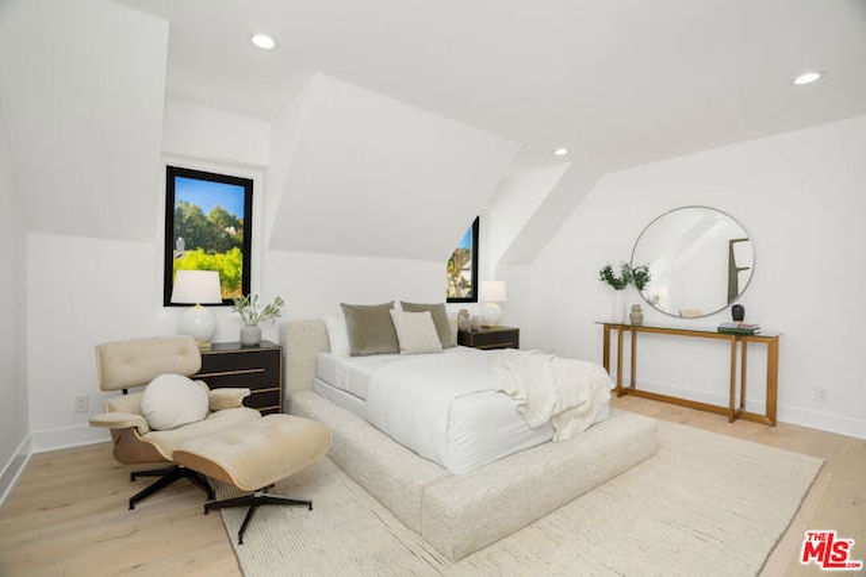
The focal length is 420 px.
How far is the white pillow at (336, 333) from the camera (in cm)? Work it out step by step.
Edge pixels: (333, 315), (341, 355)
True size ≈ 36.5 cm
Size in the image = sqrt((341 - 333)^2 + (355 - 315)^2) = 41 px
Distance = focal length * true size / size in the image = 420 * 36.5 / 41 = 373.9 cm
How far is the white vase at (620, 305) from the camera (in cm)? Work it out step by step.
Edge pixels: (619, 290), (619, 323)
True size ≈ 38.2 cm
Size in the image = 323 - 290 = 33 px
Distance = focal length * true size / size in the image = 420 * 38.2 / 33 = 486.2 cm
